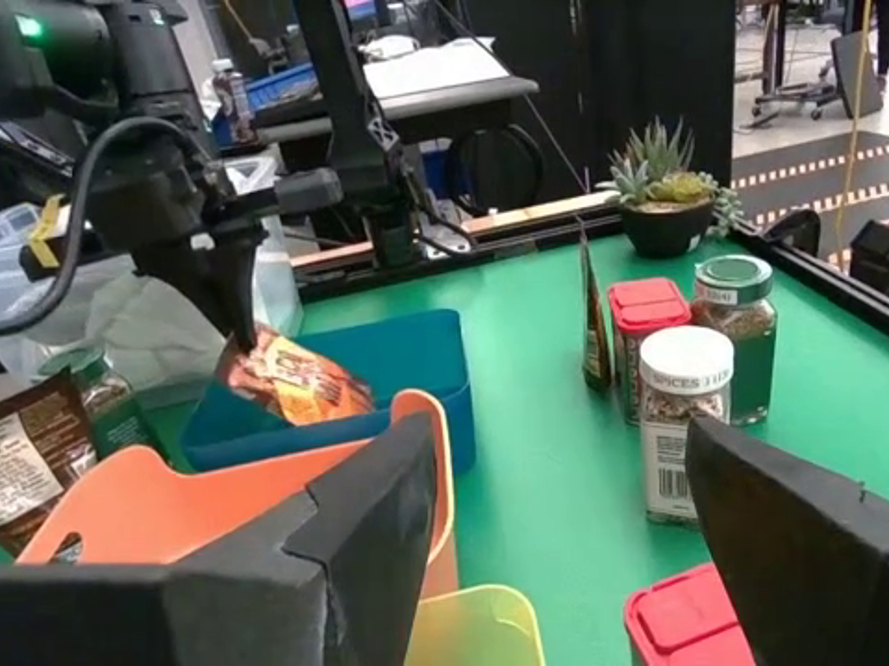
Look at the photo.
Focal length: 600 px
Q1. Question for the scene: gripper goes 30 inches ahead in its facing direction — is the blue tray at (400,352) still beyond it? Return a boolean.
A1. False

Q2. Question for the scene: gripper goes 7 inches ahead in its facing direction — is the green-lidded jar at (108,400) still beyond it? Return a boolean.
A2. True

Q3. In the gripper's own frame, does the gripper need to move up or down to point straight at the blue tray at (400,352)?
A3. Down.

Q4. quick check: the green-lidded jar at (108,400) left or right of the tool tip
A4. Left.

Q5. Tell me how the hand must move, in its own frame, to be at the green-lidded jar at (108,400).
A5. 11.0 inches to the left, 4.9 inches down, 10.4 inches forward.

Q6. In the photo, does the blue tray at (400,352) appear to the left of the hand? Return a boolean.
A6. True

